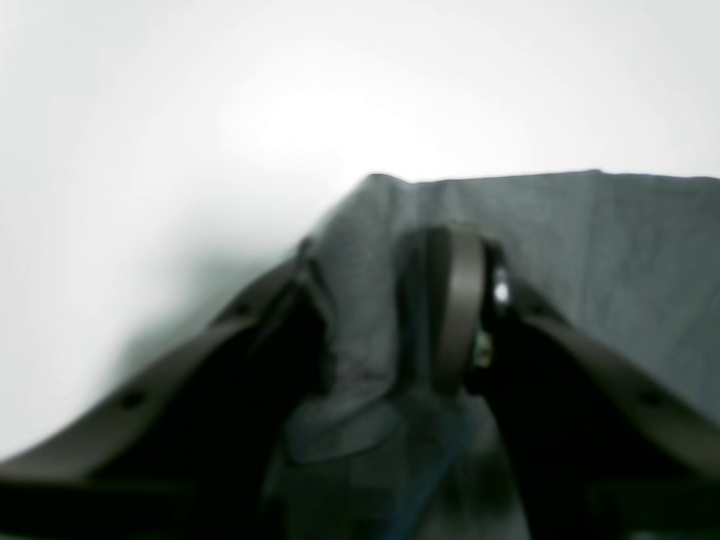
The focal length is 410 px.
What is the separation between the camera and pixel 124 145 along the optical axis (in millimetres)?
110

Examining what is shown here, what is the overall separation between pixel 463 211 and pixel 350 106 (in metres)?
0.046

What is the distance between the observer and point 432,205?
124 mm

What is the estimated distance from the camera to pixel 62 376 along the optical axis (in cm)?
10.4

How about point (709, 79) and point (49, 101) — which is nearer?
point (49, 101)

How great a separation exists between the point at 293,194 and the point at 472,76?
7.0 cm

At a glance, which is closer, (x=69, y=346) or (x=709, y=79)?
(x=69, y=346)

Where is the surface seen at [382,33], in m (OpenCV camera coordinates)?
(0.007, -0.072, 0.125)

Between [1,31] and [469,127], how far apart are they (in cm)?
12.5

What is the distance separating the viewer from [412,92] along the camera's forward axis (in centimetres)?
12.6

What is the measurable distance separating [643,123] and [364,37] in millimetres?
104

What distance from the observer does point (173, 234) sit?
11.1 cm

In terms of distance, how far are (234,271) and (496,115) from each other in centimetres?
9.5

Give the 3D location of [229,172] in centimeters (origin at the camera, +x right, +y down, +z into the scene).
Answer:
(-3.5, -2.7, 11.4)

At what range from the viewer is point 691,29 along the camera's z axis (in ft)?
0.486

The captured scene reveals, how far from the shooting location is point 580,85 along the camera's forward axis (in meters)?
0.137

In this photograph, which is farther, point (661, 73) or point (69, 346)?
point (661, 73)

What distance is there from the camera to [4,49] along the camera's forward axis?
0.106 meters

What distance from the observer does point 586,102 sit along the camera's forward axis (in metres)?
0.137

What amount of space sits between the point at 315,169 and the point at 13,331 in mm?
83

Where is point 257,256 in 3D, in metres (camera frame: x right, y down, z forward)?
(-0.028, -0.004, 0.114)
